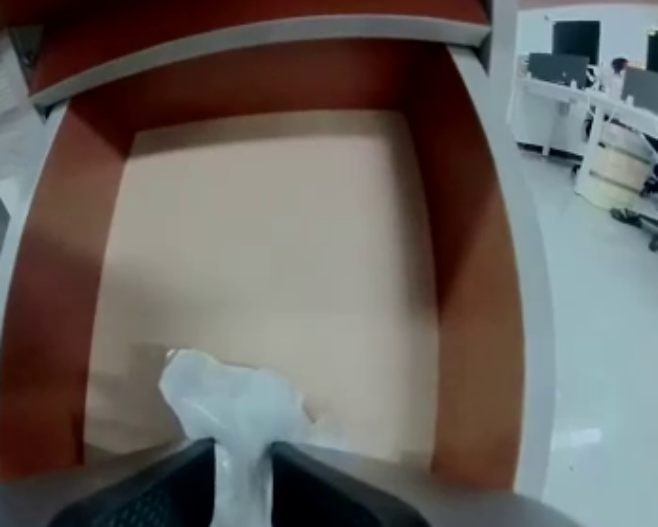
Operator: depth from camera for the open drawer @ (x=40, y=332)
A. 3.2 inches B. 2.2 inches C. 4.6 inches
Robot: A
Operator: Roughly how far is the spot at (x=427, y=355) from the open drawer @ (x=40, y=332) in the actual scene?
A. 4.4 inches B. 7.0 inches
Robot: B
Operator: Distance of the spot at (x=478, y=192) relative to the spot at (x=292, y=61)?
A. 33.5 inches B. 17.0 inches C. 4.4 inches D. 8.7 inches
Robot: C
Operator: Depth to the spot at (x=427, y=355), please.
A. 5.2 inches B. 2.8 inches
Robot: A
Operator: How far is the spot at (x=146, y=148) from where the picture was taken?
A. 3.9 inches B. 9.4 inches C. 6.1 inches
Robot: C
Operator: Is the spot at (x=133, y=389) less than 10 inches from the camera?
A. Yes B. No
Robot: A
